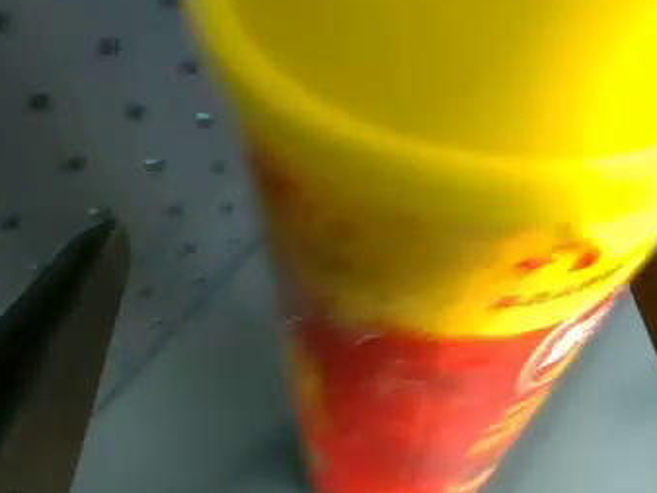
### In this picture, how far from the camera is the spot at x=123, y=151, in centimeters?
20.1 cm.

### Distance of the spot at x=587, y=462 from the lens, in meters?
0.244 m.

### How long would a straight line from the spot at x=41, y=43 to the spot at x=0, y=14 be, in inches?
0.5 in.

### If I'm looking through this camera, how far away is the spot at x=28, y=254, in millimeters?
187 mm.

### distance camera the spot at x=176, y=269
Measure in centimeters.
25.7 cm.

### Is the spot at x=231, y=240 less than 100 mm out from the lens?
No.

